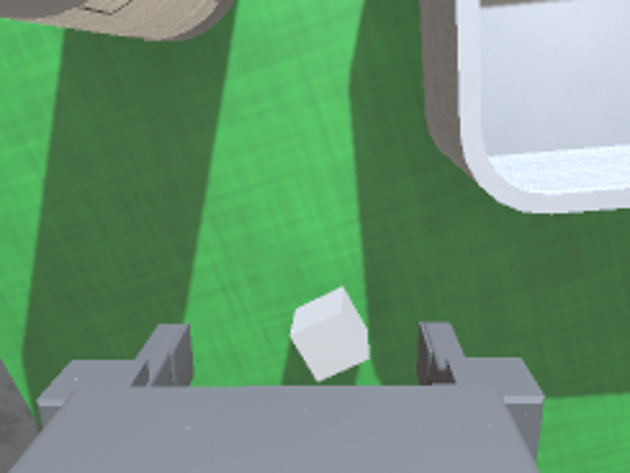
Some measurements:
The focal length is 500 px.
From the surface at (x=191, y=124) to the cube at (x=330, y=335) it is 8.9 centimeters.
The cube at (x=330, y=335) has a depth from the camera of 17.9 centimeters.
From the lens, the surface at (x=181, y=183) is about 18.7 centimeters away.
